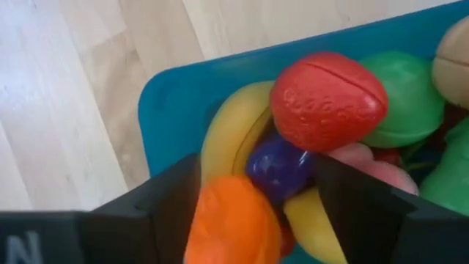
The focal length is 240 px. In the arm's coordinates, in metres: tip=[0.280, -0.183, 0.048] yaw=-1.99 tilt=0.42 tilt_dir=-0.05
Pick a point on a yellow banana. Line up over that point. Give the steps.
Yellow banana: at (228, 139)
Going straight down, the gripper lands at: (257, 170)
Gap right in the picture: about -0.012 m
Gap up in the picture: about 0.014 m
Picture right, in the arm's axes = (cos(yaw), sin(yaw)) = (cos(-1.99), sin(-1.99)) = (-0.407, -0.913)
Picture up, in the arm's axes = (-sin(yaw), cos(yaw)) = (0.913, -0.407)
Move = gap right * picture right + gap up * picture up = -0.012 * (-0.407, -0.913) + 0.014 * (0.913, -0.407) = (0.018, 0.005) m
New position = tip + move = (0.280, -0.183) + (0.018, 0.005) = (0.298, -0.178) m
Length of the move = sqrt(0.018^2 + 0.005^2) = 0.019 m
Lined up before the move (within 0.02 m)? 0.019 < 0.02, so yes
